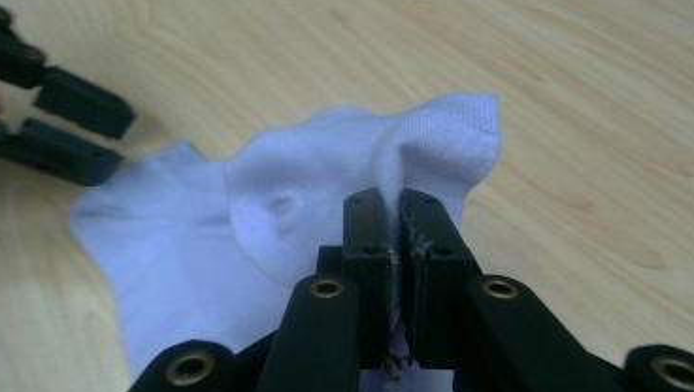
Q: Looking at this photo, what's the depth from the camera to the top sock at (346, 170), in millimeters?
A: 108 mm.
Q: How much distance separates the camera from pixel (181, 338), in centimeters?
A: 17.2 cm.
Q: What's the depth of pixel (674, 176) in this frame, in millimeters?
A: 226 mm.
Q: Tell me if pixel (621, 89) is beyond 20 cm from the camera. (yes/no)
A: Yes.
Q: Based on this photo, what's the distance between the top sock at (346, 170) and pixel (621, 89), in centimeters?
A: 24.1 cm.
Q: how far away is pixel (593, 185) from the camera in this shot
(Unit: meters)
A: 0.222 m.
